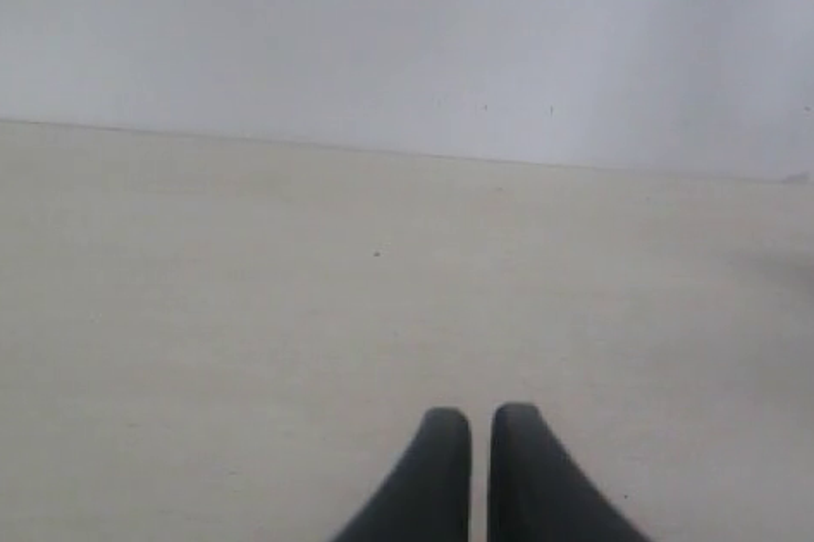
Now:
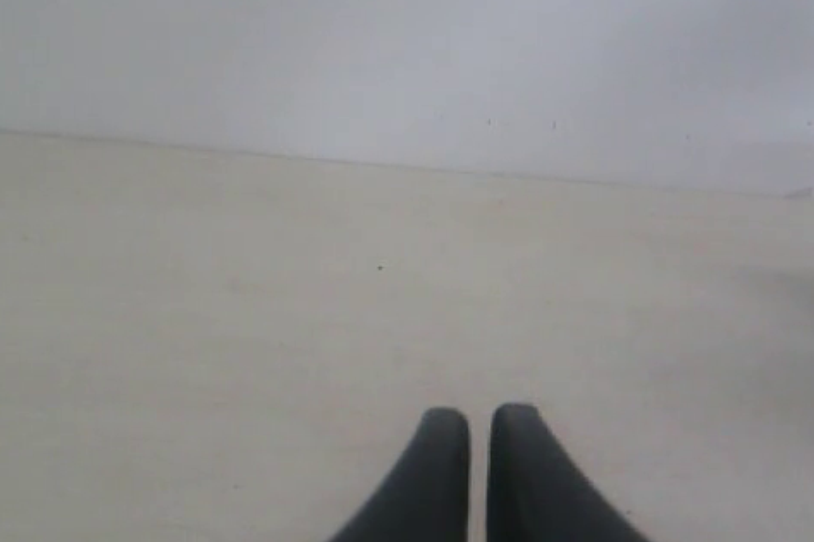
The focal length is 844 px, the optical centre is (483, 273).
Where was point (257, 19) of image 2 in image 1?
[250, 4]
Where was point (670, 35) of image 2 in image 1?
[667, 18]
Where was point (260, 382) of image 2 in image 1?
[256, 370]
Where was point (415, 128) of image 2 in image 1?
[411, 113]
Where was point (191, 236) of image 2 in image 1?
[186, 224]
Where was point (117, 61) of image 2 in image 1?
[110, 46]
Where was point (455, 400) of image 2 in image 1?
[453, 389]
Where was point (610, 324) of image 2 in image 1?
[607, 310]
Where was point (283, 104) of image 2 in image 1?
[277, 89]
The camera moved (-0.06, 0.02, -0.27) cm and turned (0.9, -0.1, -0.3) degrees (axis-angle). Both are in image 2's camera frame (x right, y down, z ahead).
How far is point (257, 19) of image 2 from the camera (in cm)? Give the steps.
Same point in image 1: (250, 4)
Lens distortion: small
Corrected for the turn = (250, 4) rotated by (-0.9, 0.1, 0.3) degrees = (254, 17)
Disparity in x = 254 − 257 = -3 px, too small to triangulate
Depth ≈ 60.3 cm
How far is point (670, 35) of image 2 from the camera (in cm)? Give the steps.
Same point in image 1: (667, 18)
Lens distortion: small
Corrected for the turn = (667, 18) rotated by (-0.9, 0.1, 0.3) degrees = (669, 33)
Disparity in y = 33 − 35 = -2 px, too small to triangulate
Depth ≈ 63.1 cm
